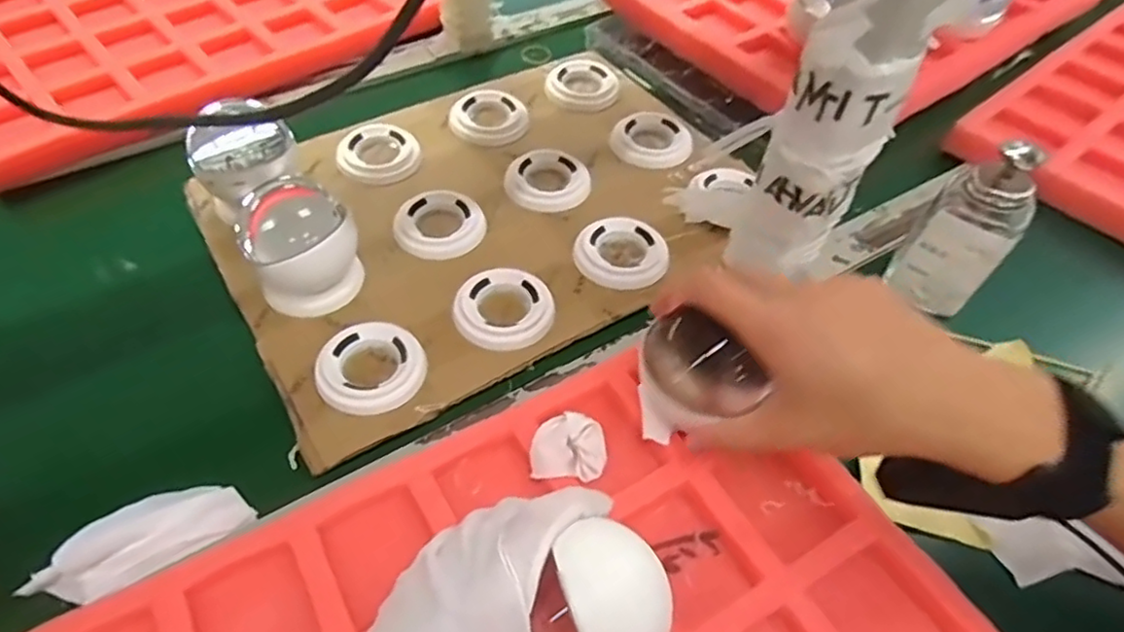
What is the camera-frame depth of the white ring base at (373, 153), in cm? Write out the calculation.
Opposite edges: (335, 154), (422, 154)
Actual span parallel to the image plane: about 7.5 cm
Span in the image = 422 - 335 = 87 px
Focal length: about 630 px
Depth = focal length * actual span / span in the image = 630 * 7.5 / 87 = 54.3 cm
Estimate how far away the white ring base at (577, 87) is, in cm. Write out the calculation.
Opposite edges: (544, 84), (621, 84)
Actual span parallel to the image plane: about 7.5 cm
Span in the image = 621 - 544 = 77 px
Depth = focal length * actual span / span in the image = 630 * 7.5 / 77 = 61.4 cm
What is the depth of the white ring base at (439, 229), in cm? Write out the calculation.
Opposite edges: (392, 225), (486, 225)
Actual span parallel to the image plane: about 7.5 cm
Span in the image = 486 - 392 = 94 px
Depth = focal length * actual span / span in the image = 630 * 7.5 / 94 = 50.3 cm
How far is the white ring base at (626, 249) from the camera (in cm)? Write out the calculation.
Opposite edges: (572, 253), (669, 253)
Actual span parallel to the image plane: about 7.5 cm
Span in the image = 669 - 572 = 97 px
Depth = focal length * actual span / span in the image = 630 * 7.5 / 97 = 48.7 cm
